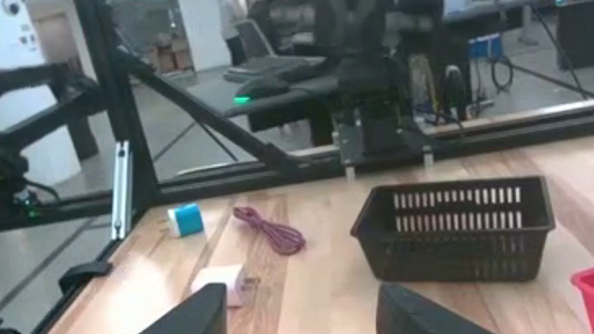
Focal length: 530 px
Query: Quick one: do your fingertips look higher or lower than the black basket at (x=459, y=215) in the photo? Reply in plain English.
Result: The fingertips are lower in the photo.
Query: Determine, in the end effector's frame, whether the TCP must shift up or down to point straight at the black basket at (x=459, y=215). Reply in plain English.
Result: In the gripper's frame, pointing straight at the black basket at (x=459, y=215) requires the gripper to move down.
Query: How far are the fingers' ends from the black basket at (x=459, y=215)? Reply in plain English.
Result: Measured from the fingertips, the black basket is 17.4 inches away.
